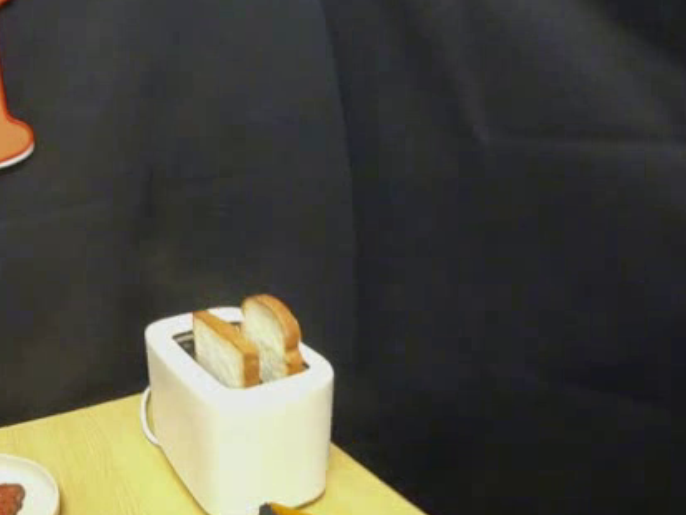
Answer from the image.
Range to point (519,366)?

~27.7 in

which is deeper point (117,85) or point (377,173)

point (377,173)

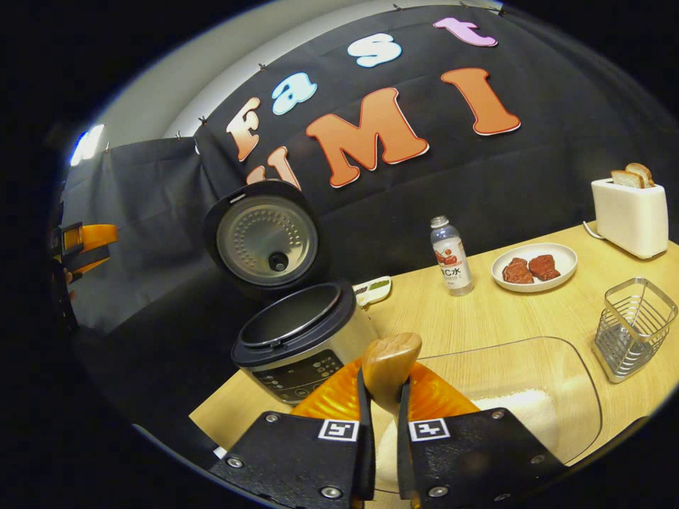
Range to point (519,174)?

~18.3 in

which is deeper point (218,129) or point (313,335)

point (218,129)

